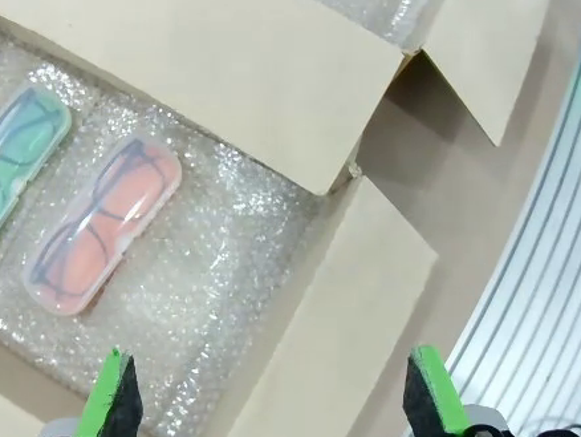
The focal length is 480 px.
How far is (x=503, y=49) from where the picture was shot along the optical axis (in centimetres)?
39.5

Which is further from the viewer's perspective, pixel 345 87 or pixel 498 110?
pixel 498 110

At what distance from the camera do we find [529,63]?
1.549ft

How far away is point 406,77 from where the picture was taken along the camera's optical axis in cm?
44.4

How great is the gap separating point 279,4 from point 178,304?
0.255 m

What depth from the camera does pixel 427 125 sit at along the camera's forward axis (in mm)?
440

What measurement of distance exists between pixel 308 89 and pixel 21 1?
0.899 ft

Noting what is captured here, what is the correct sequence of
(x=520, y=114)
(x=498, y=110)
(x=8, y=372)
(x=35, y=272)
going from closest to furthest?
(x=8, y=372) → (x=35, y=272) → (x=498, y=110) → (x=520, y=114)

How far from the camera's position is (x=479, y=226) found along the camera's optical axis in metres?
0.434

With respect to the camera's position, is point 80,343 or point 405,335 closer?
point 80,343

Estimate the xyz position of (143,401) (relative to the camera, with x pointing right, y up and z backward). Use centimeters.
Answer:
(-12.1, -15.3, -36.9)

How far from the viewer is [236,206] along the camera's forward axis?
1.319 feet

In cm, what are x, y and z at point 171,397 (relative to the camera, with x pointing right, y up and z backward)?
(-9.7, -14.9, -37.2)

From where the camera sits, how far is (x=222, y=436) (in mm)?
306

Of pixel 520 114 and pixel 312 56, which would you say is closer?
pixel 312 56

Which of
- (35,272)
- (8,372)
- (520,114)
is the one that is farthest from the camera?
(520,114)

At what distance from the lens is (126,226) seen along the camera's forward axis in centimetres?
38.6

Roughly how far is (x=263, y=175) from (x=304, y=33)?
0.125 meters

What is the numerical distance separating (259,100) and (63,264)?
21.3cm

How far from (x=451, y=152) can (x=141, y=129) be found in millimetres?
286

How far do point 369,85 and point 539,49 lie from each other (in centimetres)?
26.8

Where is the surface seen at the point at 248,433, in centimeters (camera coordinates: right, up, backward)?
(-2.6, -14.5, -30.2)

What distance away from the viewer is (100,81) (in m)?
0.399
